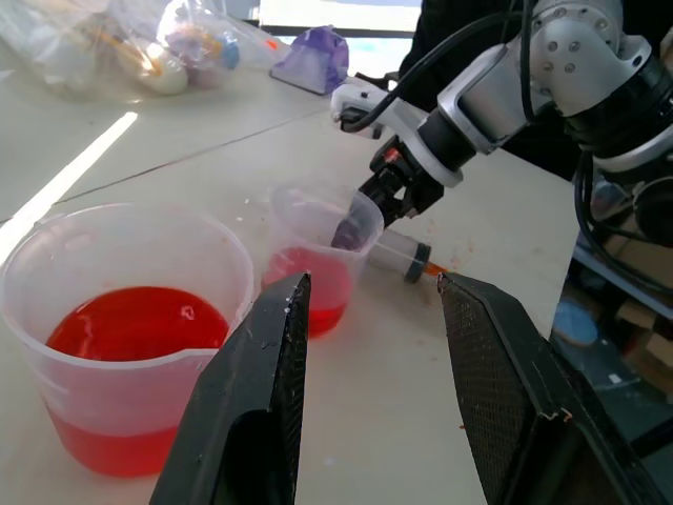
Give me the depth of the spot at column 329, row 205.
29.2 centimetres

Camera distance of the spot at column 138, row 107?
47.2 centimetres

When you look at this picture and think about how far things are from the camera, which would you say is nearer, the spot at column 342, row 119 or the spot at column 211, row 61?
the spot at column 342, row 119

